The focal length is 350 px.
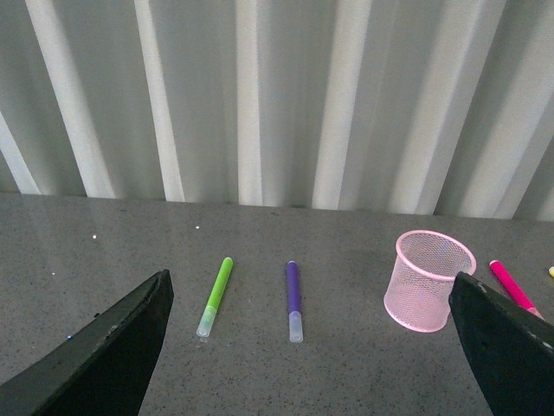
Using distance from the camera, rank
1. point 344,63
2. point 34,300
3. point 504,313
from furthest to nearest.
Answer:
point 344,63, point 34,300, point 504,313

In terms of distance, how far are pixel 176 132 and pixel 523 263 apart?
617mm

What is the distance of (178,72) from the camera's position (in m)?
0.547

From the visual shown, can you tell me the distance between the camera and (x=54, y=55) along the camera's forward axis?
20.57 inches

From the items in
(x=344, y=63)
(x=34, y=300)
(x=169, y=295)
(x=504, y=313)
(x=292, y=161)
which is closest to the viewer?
(x=504, y=313)

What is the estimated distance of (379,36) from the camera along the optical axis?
51.2 cm

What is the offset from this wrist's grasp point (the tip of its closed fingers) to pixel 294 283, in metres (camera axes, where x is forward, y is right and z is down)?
(0.382, 0.016, 0.077)

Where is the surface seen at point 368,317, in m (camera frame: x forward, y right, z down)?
(0.447, 0.119, 0.135)

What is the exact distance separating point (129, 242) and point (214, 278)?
0.170m

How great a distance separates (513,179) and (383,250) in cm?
28.9

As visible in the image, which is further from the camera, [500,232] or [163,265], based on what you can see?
[500,232]

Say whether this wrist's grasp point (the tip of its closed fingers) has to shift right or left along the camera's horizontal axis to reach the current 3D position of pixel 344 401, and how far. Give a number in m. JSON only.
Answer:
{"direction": "right", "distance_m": 0.061}

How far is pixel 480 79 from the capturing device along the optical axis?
0.557m

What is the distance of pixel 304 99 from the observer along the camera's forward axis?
0.595 metres

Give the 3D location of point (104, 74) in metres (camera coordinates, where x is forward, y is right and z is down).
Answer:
(0.572, -0.288, -0.231)

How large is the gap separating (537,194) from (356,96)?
1.429 ft

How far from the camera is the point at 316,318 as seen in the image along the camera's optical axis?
44.2 centimetres

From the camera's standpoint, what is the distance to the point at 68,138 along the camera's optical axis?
640 mm

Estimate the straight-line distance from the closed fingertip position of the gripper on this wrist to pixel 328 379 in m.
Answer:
0.315

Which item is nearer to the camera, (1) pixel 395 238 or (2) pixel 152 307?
(2) pixel 152 307

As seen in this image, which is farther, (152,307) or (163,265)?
(163,265)

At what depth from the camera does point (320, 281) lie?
0.501 metres

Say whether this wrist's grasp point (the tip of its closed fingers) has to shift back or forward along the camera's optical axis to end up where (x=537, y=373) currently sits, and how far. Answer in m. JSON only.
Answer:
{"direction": "back", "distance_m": 0.032}

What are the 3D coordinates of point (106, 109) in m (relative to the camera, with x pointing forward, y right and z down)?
(0.599, -0.298, -0.180)

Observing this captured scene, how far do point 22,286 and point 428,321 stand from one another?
0.537 metres

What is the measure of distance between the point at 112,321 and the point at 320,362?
354mm

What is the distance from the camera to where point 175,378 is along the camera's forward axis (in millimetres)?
364
